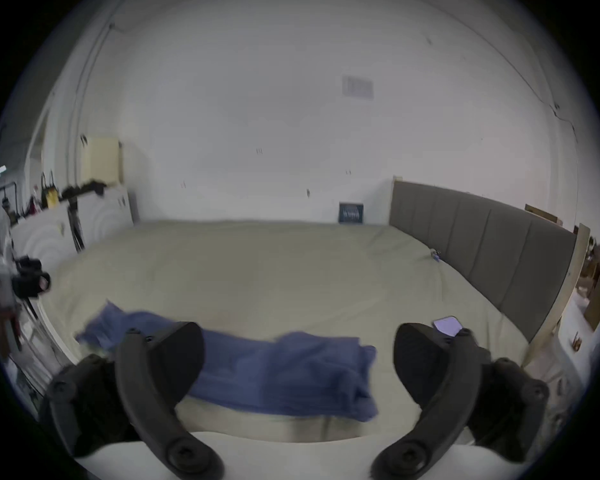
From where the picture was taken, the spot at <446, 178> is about 44.3 in away.
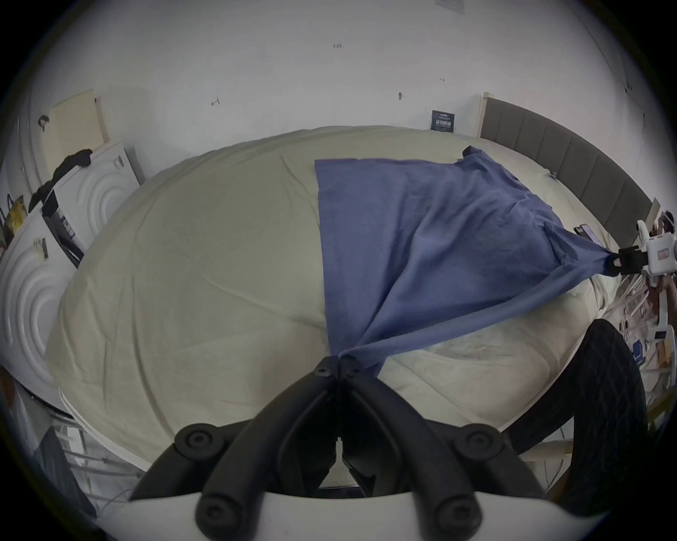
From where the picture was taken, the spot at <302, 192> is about 13.9 in away.
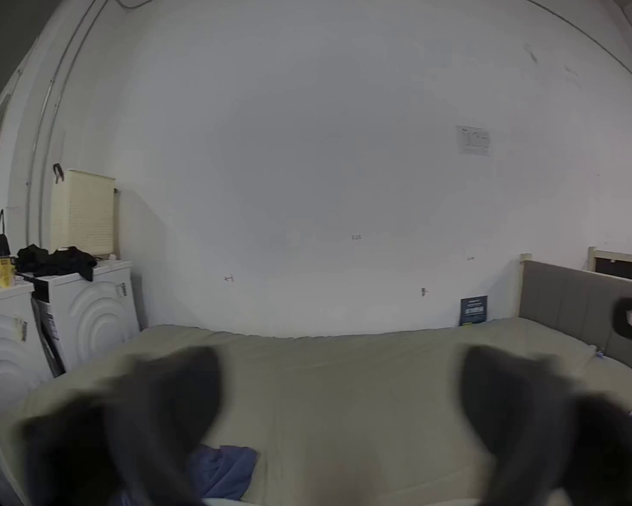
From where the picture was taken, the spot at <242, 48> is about 42.4 in away.
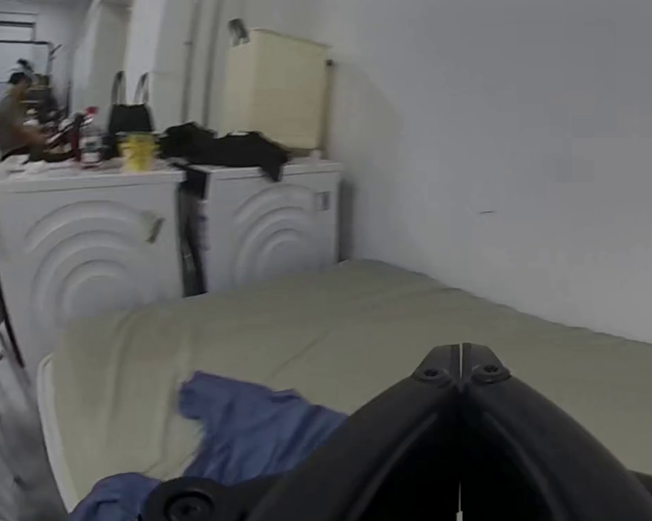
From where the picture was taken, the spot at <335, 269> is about 54.5 in away.
